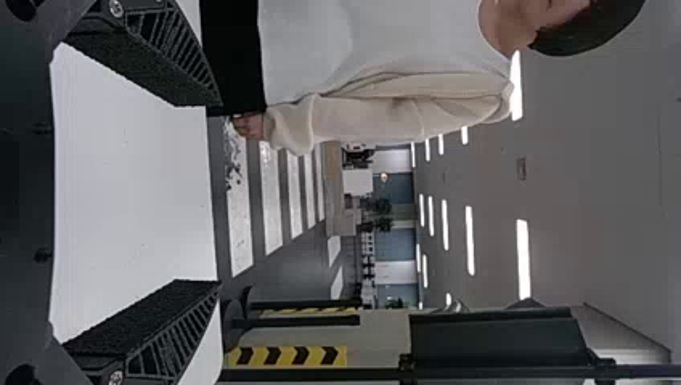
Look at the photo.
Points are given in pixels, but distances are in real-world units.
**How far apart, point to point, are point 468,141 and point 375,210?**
Around 3.66 m

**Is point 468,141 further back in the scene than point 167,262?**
Yes

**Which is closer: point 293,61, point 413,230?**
Point 293,61

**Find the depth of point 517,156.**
Around 4.03 m

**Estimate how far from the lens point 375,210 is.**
Around 9.27 m

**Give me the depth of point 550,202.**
Around 3.34 m

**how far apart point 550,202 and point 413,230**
Around 6.01 m

